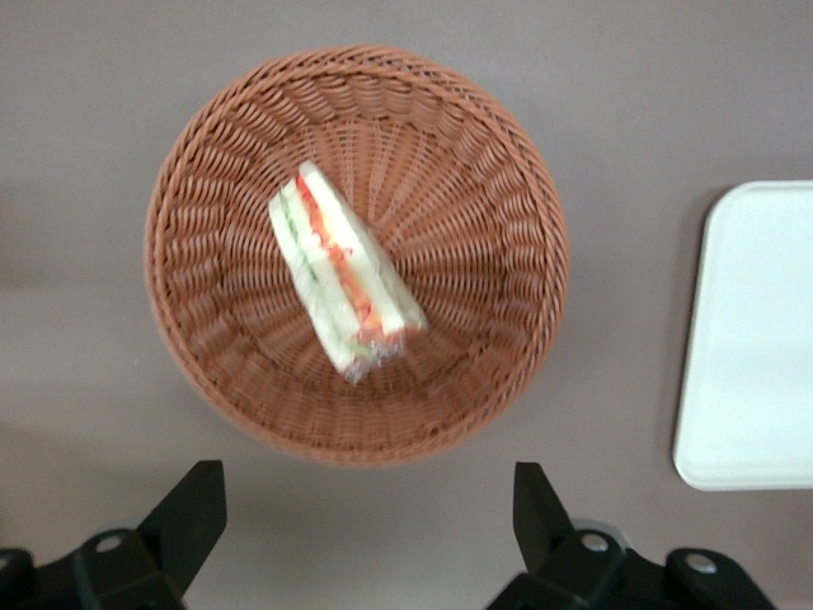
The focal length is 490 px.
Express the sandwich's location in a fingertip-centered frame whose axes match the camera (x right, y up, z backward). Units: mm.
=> (-28, 69, -127)
